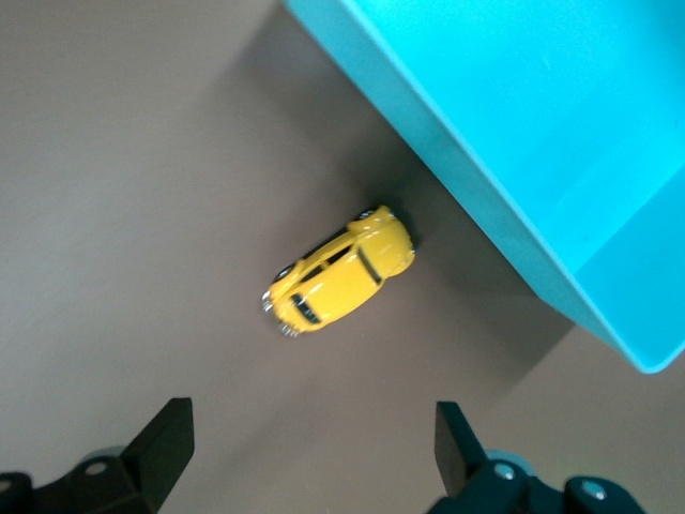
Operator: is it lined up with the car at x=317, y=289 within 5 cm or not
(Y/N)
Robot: Y
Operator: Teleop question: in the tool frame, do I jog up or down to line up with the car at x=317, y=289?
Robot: up
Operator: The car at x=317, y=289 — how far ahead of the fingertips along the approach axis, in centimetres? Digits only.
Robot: 11.1
